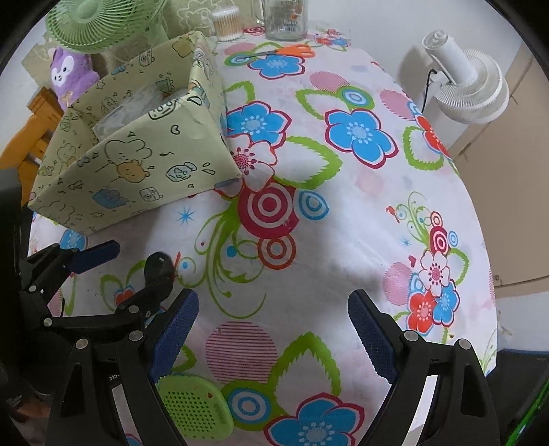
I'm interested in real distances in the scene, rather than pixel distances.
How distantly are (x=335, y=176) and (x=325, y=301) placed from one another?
0.108m

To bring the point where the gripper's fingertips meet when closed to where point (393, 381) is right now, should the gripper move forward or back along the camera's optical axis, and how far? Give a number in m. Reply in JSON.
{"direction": "back", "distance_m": 0.075}

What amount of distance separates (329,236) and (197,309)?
0.368 ft

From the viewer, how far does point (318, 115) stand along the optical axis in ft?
0.659

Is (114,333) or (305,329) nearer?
(114,333)

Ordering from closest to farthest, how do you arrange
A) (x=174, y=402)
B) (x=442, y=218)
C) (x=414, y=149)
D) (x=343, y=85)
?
(x=174, y=402), (x=442, y=218), (x=414, y=149), (x=343, y=85)

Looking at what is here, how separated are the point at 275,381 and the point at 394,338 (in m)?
0.111

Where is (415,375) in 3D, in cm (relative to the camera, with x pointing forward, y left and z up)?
(4.7, -4.7, -4.7)

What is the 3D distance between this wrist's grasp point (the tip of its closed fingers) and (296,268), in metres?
0.037

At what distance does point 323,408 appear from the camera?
0.127 meters

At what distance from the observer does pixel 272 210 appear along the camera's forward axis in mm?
174

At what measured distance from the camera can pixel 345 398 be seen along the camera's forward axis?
0.128 m

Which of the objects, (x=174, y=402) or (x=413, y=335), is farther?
(x=174, y=402)

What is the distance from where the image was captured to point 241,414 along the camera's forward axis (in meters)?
0.129

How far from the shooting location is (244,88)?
8.75 inches

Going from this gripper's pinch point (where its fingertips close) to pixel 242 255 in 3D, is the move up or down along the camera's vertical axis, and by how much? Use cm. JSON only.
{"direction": "up", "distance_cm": 2.0}

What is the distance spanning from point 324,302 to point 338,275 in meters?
0.023

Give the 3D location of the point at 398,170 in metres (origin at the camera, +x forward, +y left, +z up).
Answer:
(0.177, -0.125, 0.064)

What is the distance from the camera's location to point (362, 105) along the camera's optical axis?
0.204m

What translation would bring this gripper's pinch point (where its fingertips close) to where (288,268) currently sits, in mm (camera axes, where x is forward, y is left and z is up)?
(32, -10, 10)

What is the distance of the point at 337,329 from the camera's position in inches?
5.73

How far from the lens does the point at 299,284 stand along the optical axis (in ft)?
0.515

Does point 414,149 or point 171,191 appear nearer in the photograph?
point 171,191

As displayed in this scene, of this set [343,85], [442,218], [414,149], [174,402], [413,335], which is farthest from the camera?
[343,85]

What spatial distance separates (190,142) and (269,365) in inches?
6.60

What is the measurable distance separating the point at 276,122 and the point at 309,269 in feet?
0.500

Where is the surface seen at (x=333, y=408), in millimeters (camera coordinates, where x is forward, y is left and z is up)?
(126, -50, -144)
